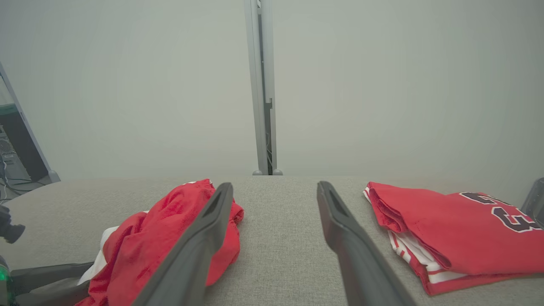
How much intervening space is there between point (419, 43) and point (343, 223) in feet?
2.422

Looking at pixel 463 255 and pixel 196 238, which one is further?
pixel 463 255

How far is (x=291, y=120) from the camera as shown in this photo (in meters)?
0.718

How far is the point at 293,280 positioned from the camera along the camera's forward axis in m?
0.223

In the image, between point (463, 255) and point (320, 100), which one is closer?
point (463, 255)

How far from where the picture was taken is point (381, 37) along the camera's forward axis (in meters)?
0.585

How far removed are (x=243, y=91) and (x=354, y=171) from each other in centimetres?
48.1

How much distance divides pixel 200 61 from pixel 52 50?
543 mm

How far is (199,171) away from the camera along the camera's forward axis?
0.832 metres

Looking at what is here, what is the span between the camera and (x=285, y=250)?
0.856 ft

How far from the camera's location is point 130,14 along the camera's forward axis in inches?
24.46

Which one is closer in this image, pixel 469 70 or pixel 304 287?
pixel 304 287

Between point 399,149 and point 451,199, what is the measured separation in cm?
45.3

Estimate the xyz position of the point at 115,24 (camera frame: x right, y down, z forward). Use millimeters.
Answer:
(-490, -457, 637)

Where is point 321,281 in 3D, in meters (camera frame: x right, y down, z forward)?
(0.052, 0.118, 0.220)

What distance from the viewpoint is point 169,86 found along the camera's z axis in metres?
0.704

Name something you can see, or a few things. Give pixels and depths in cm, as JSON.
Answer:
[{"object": "jersey", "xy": [446, 230], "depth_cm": 24.3}, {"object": "number", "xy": [497, 208], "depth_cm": 27.8}, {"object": "garment", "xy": [170, 230], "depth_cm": 18.7}]

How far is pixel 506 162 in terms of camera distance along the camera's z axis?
0.676 metres
